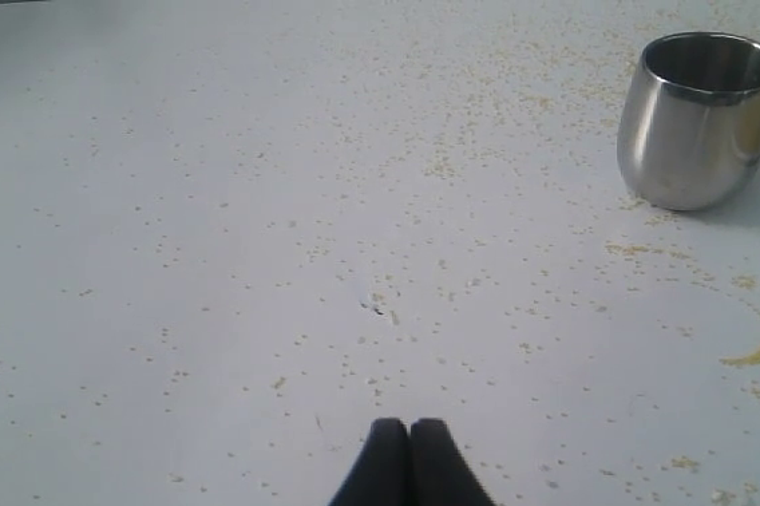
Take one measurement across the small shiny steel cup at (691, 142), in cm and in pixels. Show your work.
Actual span ~ 9.2 cm
Edge pixels: (674, 209), (719, 34)
Span in pixels = sqrt((719 - 674)**2 + (209 - 34)**2) = 181 px
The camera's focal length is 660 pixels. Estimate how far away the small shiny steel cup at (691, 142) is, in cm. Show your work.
Depth = focal length * actual span / span in pixels = 660 * 9.2 / 181 = 33.5 cm
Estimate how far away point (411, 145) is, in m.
0.43
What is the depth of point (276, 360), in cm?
30.5
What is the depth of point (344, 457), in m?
0.27
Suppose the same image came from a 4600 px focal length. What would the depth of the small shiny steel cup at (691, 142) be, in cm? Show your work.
Depth = focal length * actual span / span in pixels = 4600 * 9.2 / 181 = 233.8 cm
